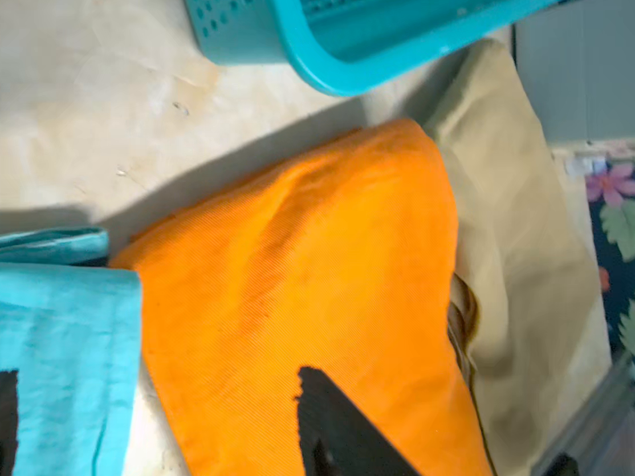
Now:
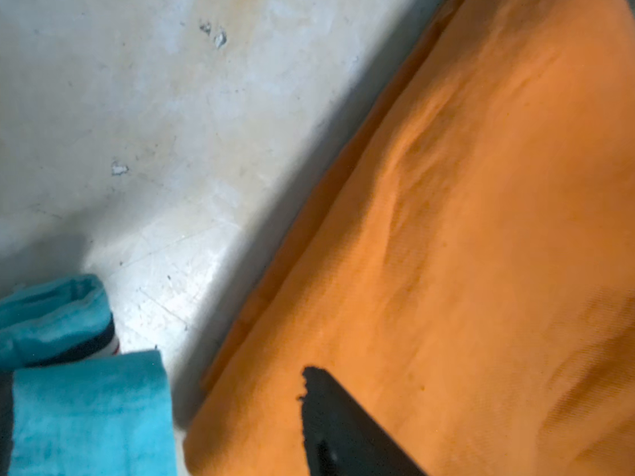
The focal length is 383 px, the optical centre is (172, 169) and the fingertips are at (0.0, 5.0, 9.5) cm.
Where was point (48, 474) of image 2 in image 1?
[68, 322]
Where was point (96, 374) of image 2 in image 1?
[102, 273]
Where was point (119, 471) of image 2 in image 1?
[108, 328]
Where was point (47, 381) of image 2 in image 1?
[74, 271]
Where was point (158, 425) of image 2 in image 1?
[132, 308]
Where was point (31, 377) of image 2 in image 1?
[65, 268]
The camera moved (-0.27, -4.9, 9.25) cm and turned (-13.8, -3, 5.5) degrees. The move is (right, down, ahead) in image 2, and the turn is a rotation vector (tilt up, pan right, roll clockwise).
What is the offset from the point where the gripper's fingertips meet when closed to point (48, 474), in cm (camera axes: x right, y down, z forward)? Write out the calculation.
Same point in image 1: (68, 322)
Lens distortion: small
Without the rotation = (68, 322) rotated by (13.8, 3, -5.5) degrees = (105, 229)
Disparity in y = 229 - 474 = -245 px
Pixels from centre = 229 - 169 = 60 px
Depth = (focal length · move down - pixels from centre · move ahead) / disparity = (383 · (-4.9) - 60 · 9.25) / (-245) = (-1876.7 - 555) / (-245) = -2431.7 / (-245) = 9.9 cm
Right of the camera ≈ -3.2 cm
Down from the camera ≈ 7.5 cm
Offset = (right, down, depth) - fingertips = (-3.2, 7.5, 9.9) - (0.0, 5.0, 9.5) = (-3.2, 2.5, 0.4) cm
Between the fingers? no
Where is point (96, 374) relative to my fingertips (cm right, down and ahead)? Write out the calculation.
Same point in image 1: (102, 273)
Lens distortion: small
Without the rotation = (102, 273) rotated by (13.8, 3, -5.5) degrees = (130, 183)
Disparity in y = 183 - 374 = -191 px
Pixels from centre = 183 - 169 = 14 px
Depth = (focal length · move down - pixels from centre · move ahead) / disparity = (383 · (-4.9) - 14 · 9.25) / (-191) = (-1876.7 - 129.5) / (-191) = -2006.2 / (-191) = 10.5 cm
Right of the camera ≈ -2.1 cm
Down from the camera ≈ 5.3 cm
Offset = (right, down, depth) - fingertips = (-2.1, 5.3, 10.5) - (0.0, 5.0, 9.5) = (-2.1, 0.3, 1.0) cm
Between the fingers? maybe
